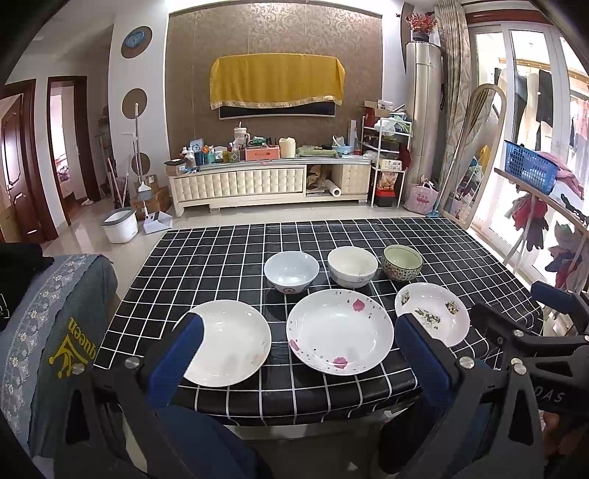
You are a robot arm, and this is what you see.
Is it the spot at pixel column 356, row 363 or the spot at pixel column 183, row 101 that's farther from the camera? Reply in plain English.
Between the spot at pixel column 183, row 101 and the spot at pixel column 356, row 363, the one that lies farther from the camera is the spot at pixel column 183, row 101.
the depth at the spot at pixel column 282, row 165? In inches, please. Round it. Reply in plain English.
From the lens, the spot at pixel column 282, row 165 is about 67 inches away.
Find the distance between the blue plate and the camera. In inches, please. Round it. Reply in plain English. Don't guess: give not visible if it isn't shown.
not visible
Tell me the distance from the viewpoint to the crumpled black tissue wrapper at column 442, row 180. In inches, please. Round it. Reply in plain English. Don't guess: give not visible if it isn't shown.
not visible
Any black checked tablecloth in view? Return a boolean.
true
